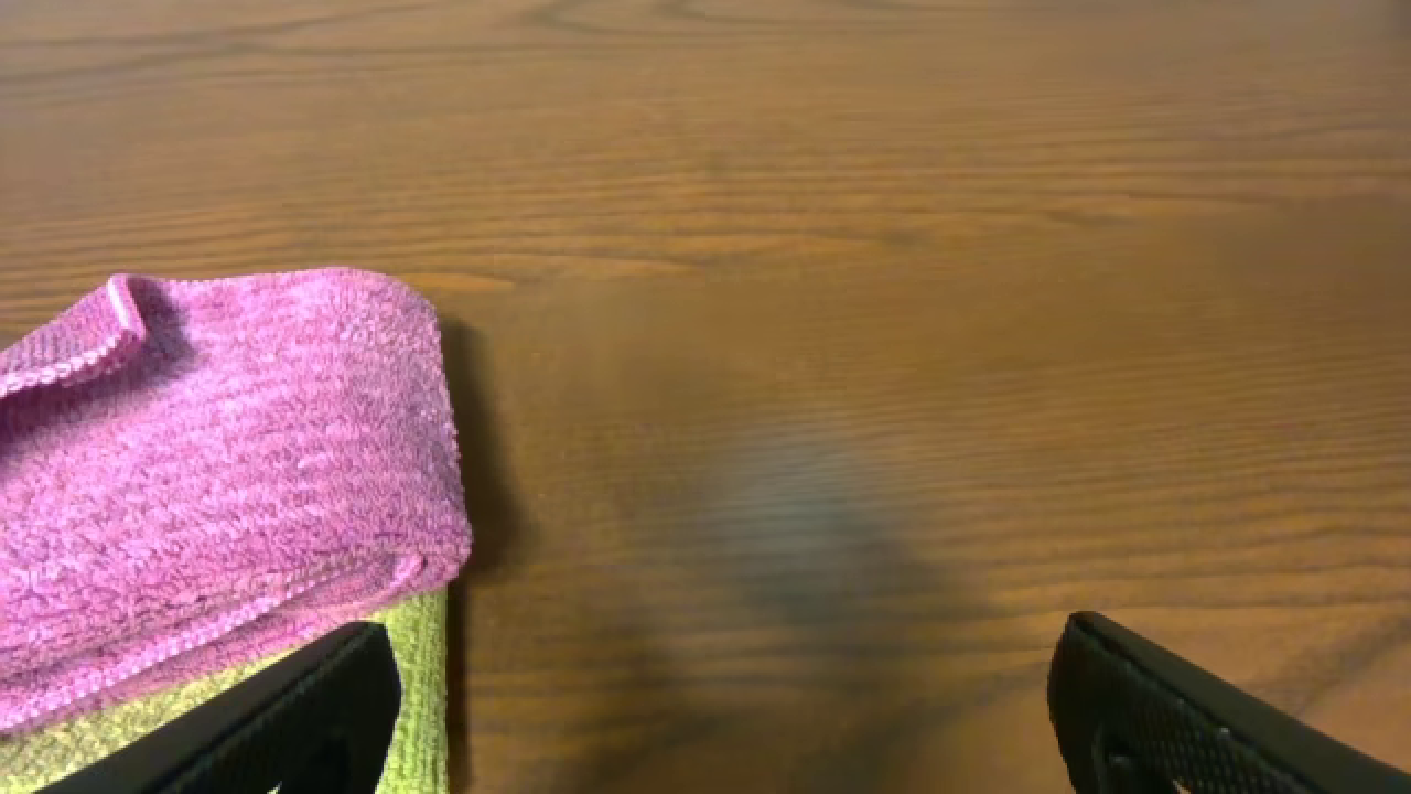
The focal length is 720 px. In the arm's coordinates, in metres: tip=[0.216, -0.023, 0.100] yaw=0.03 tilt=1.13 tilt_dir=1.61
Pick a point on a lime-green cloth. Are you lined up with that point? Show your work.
Lime-green cloth: pixel (51, 748)
Where the gripper would land if it went straight down: below the image
Offset right in the image ≈ -0.149 m
Offset up in the image ≈ 0.004 m
Image right, in the arm's axes = (cos(yaw), sin(yaw)) = (cos(0.03), sin(0.03)) = (1.000, 0.030)
Image up, in the arm's axes = (-sin(yaw), cos(yaw)) = (-0.030, 1.000)
Move = offset right × image right + offset up × image up = -0.149 × (1.000, 0.030) + 0.004 × (-0.030, 1.000) = (-0.149, 0.000) m
Goal = tip + move = (0.216, -0.023) + (-0.149, 0.000) = (0.067, -0.023) m
Distance to move = √((-0.149)² + 0.000²) = 0.149 m
Lined up (within 0.02 m)? 0.149 ≥ 0.02, so no
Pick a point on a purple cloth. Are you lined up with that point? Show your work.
Purple cloth: pixel (232, 499)
Where the gripper would land if it went straight down: below the image
Offset right in the image ≈ -0.112 m
Offset up in the image ≈ 0.050 m
Image right, in the arm's axes = (cos(yaw), sin(yaw)) = (cos(0.03), sin(0.03)) = (1.000, 0.030)
Image up, in the arm's axes = (-sin(yaw), cos(yaw)) = (-0.030, 1.000)
Move = offset right × image right + offset up × image up = -0.112 × (1.000, 0.030) + 0.050 × (-0.030, 1.000) = (-0.114, 0.047) m
Goal = tip + move = (0.216, -0.023) + (-0.114, 0.047) = (0.102, 0.024) m
Distance to move = √((-0.114)² + 0.047²) = 0.123 m
Lined up (within 0.02 m)? 0.123 ≥ 0.02, so no
